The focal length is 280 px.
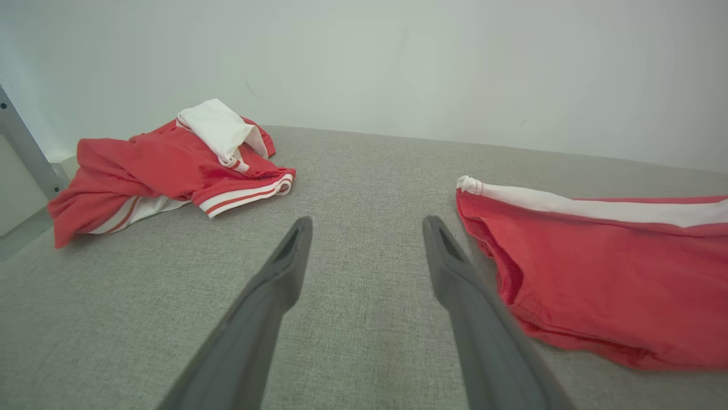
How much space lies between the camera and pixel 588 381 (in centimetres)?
16.0

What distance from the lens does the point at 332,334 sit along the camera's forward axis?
7.02 inches

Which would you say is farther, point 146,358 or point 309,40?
point 309,40

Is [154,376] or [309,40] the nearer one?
[154,376]

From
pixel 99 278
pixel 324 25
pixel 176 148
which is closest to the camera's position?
pixel 99 278

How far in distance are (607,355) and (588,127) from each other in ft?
1.913

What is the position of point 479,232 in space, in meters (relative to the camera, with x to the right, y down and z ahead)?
(0.099, 0.012, 0.238)

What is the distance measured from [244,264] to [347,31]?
1.659 feet

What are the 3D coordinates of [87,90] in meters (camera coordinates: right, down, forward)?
(-0.675, -0.314, 0.638)

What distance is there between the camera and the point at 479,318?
70 mm

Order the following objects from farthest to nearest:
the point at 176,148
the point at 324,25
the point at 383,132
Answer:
the point at 383,132, the point at 324,25, the point at 176,148

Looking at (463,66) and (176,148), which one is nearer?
(176,148)

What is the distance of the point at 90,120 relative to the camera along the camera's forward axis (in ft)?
2.237

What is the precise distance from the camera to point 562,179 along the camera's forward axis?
0.336 m

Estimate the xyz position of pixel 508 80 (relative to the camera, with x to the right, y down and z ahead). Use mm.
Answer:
(287, -273, 539)

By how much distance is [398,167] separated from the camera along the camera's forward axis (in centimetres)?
34.2

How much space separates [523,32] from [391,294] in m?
0.563

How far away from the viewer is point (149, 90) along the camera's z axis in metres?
0.626

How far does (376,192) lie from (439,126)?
0.387m

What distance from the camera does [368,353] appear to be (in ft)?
0.558

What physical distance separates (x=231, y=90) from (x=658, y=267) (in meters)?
0.739

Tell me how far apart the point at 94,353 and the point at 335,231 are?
0.181 meters

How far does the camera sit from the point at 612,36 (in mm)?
477
